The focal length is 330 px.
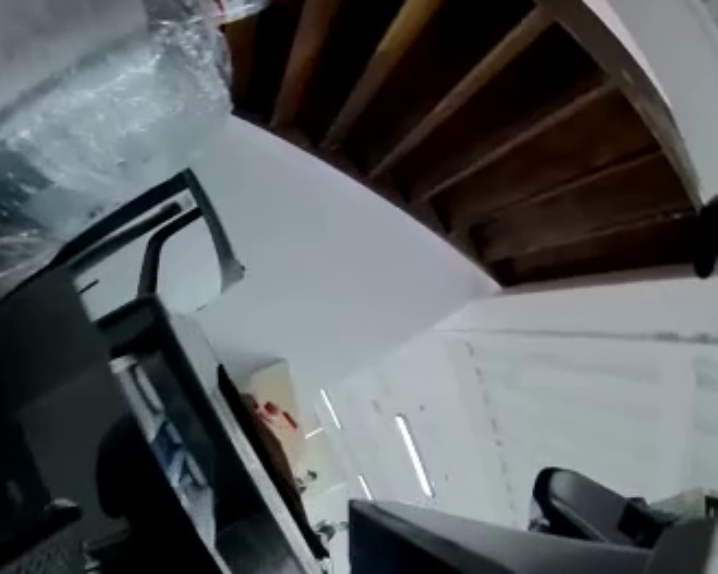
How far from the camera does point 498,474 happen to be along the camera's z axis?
2.87 metres

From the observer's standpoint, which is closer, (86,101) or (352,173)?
(86,101)

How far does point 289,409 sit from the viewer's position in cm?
156.6

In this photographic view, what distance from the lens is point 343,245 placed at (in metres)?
1.77

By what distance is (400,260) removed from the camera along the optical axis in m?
1.89

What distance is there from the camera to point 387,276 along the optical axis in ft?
6.10

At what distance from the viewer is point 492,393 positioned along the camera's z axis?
271.2cm

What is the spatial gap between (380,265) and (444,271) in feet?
1.30

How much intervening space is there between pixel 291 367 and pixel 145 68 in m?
1.50

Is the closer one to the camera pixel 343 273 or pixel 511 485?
pixel 343 273

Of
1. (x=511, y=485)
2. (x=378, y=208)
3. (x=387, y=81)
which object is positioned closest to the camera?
(x=387, y=81)

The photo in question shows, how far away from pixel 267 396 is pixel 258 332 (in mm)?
319

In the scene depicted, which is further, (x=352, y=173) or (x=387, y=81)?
(x=352, y=173)

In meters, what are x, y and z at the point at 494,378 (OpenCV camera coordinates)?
(1.072, 0.667, 2.626)

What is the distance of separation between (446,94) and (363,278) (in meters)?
0.94

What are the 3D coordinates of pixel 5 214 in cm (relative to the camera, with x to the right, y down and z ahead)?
(-49.0, -13.7, 29.7)

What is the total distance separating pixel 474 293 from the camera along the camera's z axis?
6.841 ft

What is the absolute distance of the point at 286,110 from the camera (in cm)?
155.9

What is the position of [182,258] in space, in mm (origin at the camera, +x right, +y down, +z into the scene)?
(-566, -111, 983)

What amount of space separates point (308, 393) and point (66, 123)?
160.9 cm

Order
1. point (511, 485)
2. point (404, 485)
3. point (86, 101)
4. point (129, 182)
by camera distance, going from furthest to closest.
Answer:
1. point (404, 485)
2. point (511, 485)
3. point (129, 182)
4. point (86, 101)

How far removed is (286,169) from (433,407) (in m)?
2.59

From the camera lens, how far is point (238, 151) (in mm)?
1618
